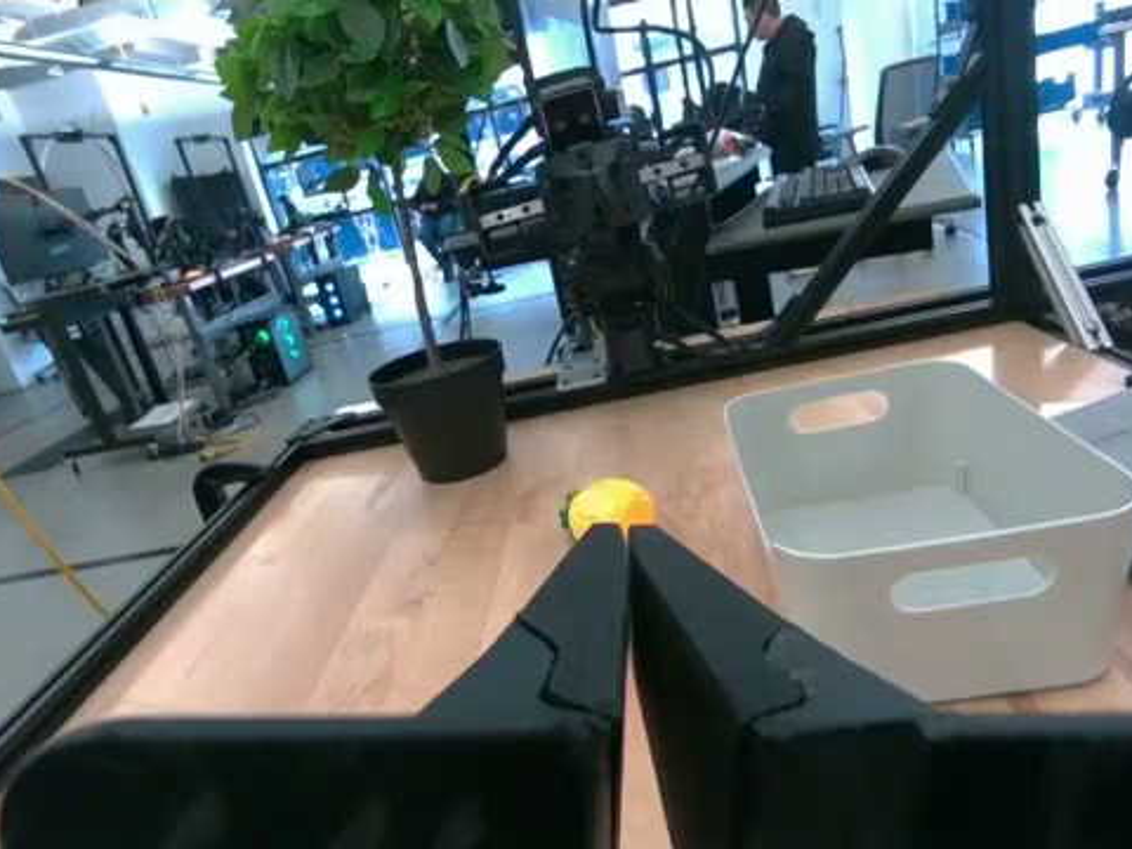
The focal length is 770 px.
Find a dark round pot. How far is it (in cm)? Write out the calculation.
Location: (446, 411)
Endpoints: (398, 428), (504, 396)
Span in pixels = √((504 − 398)² + (428 − 396)²) = 111 px
True span ≈ 9.3 cm
Distance = focal length × true span / span in pixels = 770 × 9.3 / 111 = 64.5 cm
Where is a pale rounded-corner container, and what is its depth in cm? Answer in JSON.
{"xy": [944, 515], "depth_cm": 43.8}
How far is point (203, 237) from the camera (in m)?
4.725
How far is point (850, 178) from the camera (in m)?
1.189
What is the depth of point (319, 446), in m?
0.799
